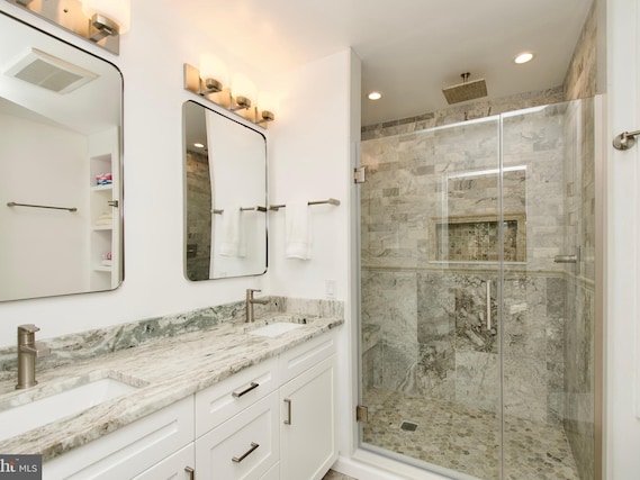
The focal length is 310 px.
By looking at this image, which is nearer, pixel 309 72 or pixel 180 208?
pixel 180 208

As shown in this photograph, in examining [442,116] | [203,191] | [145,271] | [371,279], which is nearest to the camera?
[145,271]

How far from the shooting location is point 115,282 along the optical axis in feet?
4.40

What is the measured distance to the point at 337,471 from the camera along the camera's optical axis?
1.88 meters

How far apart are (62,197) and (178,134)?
2.04ft

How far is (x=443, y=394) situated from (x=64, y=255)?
7.93 feet

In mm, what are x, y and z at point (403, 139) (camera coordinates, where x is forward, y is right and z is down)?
(2108, 569, -683)

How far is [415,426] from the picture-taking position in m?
2.14

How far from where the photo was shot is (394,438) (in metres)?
2.03

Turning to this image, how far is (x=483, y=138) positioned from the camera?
1.92 m

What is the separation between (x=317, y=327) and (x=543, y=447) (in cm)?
165

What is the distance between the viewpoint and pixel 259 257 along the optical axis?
7.01ft

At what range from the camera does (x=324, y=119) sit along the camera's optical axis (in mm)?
2000

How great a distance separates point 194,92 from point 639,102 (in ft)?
6.78

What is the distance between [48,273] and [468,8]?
89.5 inches

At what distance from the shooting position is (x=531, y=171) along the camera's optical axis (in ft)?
6.29

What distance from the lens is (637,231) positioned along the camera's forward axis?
1257 mm

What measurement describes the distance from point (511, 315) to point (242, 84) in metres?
2.26

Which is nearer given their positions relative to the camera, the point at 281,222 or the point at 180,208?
the point at 180,208

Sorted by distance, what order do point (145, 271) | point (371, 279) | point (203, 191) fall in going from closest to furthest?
1. point (145, 271)
2. point (203, 191)
3. point (371, 279)

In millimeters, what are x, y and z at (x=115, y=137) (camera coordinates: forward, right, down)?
(1356, -887, -444)

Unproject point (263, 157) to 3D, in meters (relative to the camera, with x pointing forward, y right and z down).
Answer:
(2.19, -0.39, -0.58)

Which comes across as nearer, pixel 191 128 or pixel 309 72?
pixel 191 128
